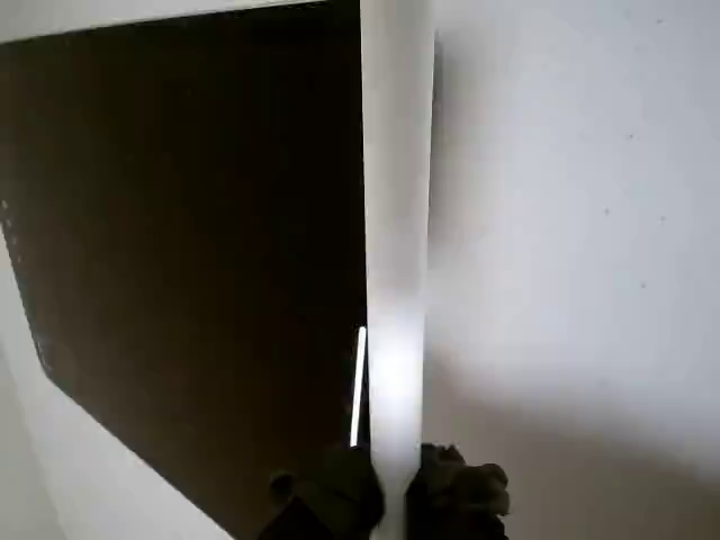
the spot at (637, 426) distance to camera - 10.3 cm
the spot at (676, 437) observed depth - 9.9 cm
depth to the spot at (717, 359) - 8.9 cm
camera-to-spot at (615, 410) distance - 10.5 cm
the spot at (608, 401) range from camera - 10.6 cm
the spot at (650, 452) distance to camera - 10.4 cm
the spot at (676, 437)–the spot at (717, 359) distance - 2.4 cm
